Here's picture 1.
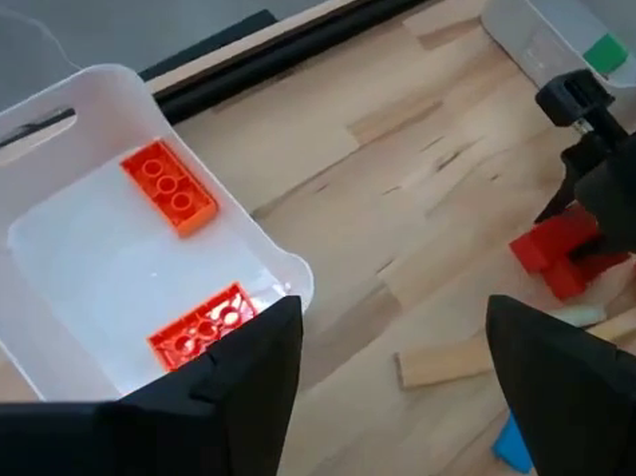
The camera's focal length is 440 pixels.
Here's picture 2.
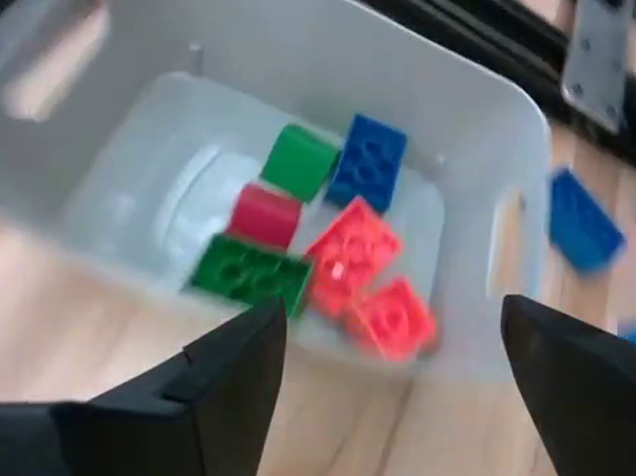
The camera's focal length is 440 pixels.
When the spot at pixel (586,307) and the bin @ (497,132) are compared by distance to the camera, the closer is the bin @ (497,132).
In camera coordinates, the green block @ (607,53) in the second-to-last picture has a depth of 41.0 cm.
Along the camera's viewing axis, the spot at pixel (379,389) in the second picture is 20.7 cm out.
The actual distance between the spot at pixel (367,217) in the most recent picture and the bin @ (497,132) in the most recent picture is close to 7.8 cm.
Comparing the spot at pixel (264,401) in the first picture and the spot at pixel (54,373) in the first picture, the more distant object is the spot at pixel (54,373) in the first picture.
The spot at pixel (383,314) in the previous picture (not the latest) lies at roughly 32.3 cm from the camera.
